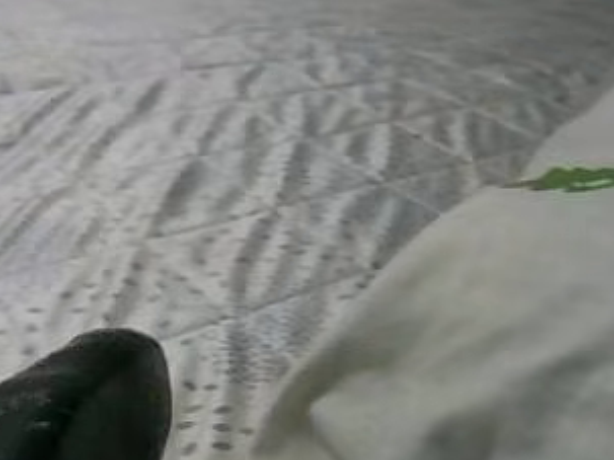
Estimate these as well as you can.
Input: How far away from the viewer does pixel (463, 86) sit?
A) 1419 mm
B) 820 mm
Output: B)
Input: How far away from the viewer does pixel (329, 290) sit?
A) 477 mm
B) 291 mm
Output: A)
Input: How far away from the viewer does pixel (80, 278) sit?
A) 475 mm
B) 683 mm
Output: A)
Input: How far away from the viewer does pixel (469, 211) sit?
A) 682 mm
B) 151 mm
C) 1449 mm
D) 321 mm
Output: D)
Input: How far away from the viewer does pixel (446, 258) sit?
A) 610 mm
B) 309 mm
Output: B)
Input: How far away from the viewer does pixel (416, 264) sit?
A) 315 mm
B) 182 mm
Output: A)
